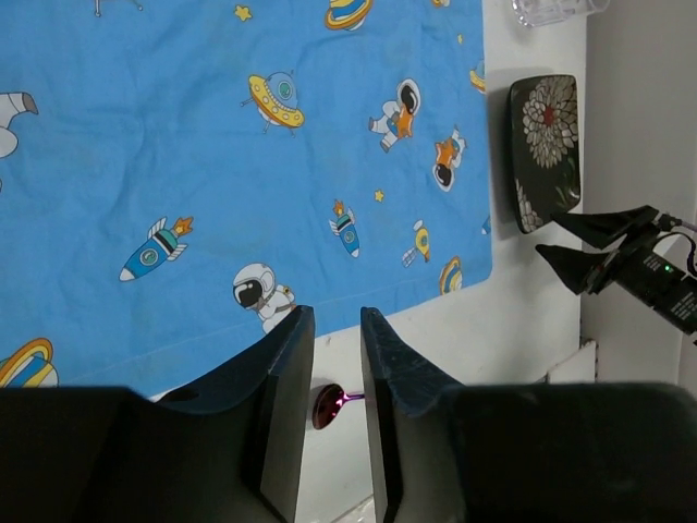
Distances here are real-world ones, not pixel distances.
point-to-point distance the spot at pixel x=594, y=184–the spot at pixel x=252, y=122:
68.2 centimeters
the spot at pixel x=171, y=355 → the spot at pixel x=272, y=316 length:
8.3 centimeters
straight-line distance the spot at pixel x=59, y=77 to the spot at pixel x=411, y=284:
33.8 centimeters
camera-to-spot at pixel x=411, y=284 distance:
45.3 centimeters
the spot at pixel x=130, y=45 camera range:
26.2 centimeters
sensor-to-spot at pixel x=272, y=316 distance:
34.8 centimeters
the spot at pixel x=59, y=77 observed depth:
24.0 centimeters
